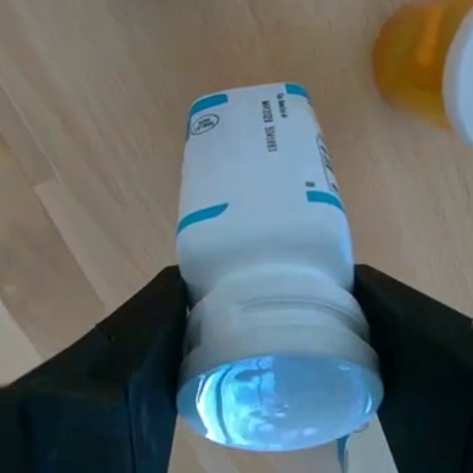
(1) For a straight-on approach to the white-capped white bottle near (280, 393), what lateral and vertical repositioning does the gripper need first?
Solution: Right by 0.1cm / down by 0.5cm
